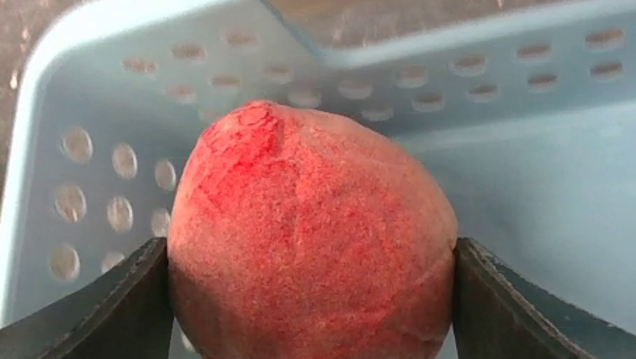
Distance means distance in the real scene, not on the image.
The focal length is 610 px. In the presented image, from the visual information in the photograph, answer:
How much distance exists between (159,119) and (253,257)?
61mm

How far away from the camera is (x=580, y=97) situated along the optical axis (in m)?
0.156

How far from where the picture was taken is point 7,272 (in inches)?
5.18

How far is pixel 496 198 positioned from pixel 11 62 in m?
0.236

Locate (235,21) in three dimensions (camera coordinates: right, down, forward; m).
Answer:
(-0.017, -0.033, 0.125)

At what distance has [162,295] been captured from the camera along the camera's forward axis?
125 millimetres

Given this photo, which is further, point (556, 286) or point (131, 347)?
point (556, 286)

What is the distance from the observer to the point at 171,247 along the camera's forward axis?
0.130 m

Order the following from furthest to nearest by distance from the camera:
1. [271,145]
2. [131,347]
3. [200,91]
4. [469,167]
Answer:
1. [469,167]
2. [200,91]
3. [271,145]
4. [131,347]

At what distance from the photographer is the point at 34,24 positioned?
0.287 meters

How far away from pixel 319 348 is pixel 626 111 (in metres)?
0.103

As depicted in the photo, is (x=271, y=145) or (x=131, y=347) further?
(x=271, y=145)

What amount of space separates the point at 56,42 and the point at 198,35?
36mm

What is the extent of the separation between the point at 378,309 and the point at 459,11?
0.107 meters

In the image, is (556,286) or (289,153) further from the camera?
(556,286)

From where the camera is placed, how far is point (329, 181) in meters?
0.123

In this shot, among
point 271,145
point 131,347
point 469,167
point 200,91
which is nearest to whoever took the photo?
point 131,347

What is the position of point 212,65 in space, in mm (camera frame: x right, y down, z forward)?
(-24, -26, 139)

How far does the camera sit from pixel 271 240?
0.120 m

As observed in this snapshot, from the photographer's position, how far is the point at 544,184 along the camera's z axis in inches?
6.43

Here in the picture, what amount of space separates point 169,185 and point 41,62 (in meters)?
0.050

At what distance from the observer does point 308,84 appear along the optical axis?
14.8 centimetres

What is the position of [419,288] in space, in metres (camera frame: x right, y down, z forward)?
(0.021, 0.022, 0.123)
